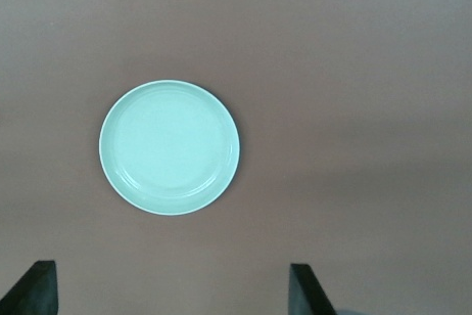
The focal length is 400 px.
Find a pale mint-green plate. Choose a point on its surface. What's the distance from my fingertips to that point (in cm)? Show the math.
Where the fingertips would meet: at (176, 272), depth ~ 16.4 cm
Pale mint-green plate: at (170, 136), depth ~ 57.7 cm
Ahead = object depth - fingertip depth = 57.7 - 16.4 = 41.3 cm
Right of the fingertips ~ -3.7 cm
Down from the fingertips ~ -4.8 cm
Distance = sqrt(ahead**2 + right**2 + down**2) = sqrt(41.3**2 + (-3.7)**2 + (-4.8)**2) = 41.7 cm
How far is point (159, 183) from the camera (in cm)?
59.1
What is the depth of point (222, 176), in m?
0.575
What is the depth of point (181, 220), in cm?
60.8
